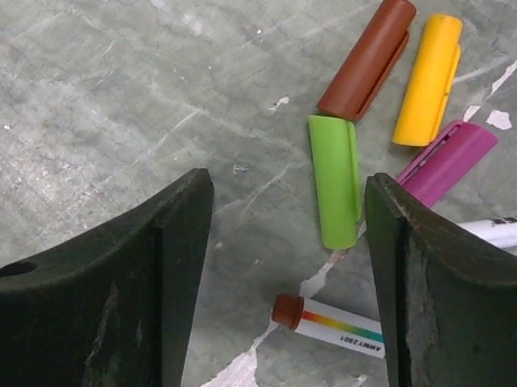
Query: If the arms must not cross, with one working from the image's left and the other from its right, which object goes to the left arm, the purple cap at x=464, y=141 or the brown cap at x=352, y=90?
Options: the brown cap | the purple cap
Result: the brown cap
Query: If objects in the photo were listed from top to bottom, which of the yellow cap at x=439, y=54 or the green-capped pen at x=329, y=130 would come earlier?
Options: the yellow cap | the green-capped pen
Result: the yellow cap
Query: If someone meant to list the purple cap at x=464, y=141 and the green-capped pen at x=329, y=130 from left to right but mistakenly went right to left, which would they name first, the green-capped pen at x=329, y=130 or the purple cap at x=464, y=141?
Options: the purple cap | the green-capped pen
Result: the purple cap
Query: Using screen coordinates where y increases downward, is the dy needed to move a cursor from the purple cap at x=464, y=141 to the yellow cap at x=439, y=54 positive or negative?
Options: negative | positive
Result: negative
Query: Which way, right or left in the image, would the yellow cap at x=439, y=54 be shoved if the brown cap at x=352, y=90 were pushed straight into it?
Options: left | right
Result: right
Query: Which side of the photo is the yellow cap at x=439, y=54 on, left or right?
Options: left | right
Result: right
